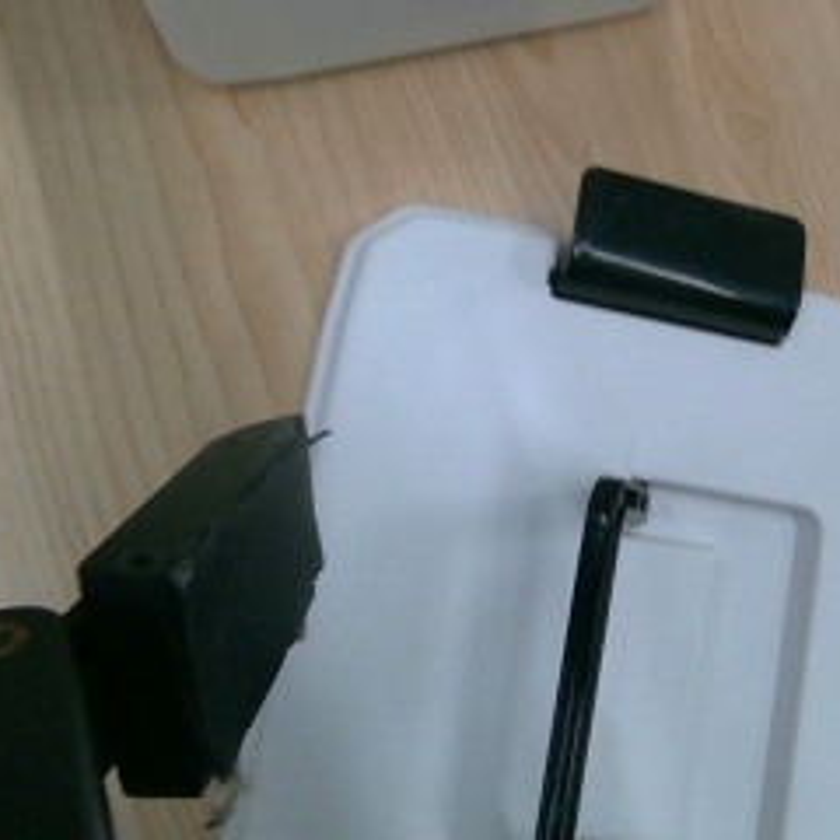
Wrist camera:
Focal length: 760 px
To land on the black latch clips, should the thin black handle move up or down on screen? up
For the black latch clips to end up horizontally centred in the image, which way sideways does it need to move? left
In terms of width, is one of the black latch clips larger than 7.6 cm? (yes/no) no
